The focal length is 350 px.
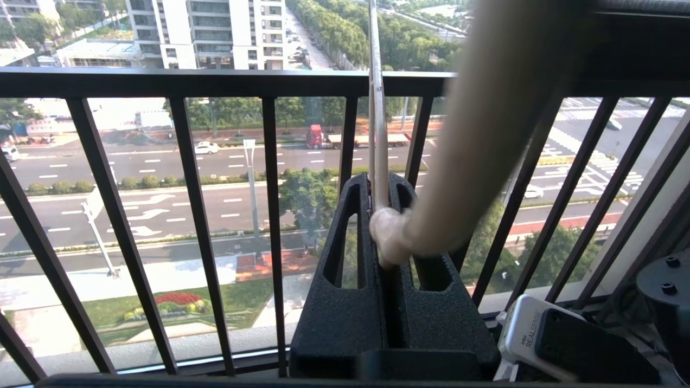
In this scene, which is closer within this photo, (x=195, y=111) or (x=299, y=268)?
(x=195, y=111)

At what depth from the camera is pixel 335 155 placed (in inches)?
21.97

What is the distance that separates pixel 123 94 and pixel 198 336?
521 millimetres

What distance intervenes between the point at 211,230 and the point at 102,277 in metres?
0.202

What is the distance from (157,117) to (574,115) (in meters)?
0.691

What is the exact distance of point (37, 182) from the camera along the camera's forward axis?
0.478 meters

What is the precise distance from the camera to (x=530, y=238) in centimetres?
78.0

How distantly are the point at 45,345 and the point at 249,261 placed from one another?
1.349 ft

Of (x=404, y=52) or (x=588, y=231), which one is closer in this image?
(x=404, y=52)

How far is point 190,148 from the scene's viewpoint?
48.2 centimetres

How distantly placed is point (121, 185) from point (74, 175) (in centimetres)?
5.8

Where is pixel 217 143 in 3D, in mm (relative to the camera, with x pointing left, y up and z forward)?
(182, 72, 507)

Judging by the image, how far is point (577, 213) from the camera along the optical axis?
2.594ft

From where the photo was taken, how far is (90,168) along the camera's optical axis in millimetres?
466

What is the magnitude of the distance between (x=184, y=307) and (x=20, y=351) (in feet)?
0.877

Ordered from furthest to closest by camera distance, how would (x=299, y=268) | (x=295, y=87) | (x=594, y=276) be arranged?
(x=594, y=276) → (x=299, y=268) → (x=295, y=87)

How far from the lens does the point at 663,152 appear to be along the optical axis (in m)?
0.754

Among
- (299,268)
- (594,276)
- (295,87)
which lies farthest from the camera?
(594,276)

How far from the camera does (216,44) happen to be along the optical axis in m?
0.475

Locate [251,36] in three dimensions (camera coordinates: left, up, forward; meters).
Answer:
(0.126, 0.215, 0.484)

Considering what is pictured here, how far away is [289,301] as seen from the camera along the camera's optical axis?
2.340 feet

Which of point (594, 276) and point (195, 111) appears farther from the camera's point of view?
point (594, 276)

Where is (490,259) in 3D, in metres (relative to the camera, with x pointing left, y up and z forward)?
(-0.311, -0.140, 0.747)
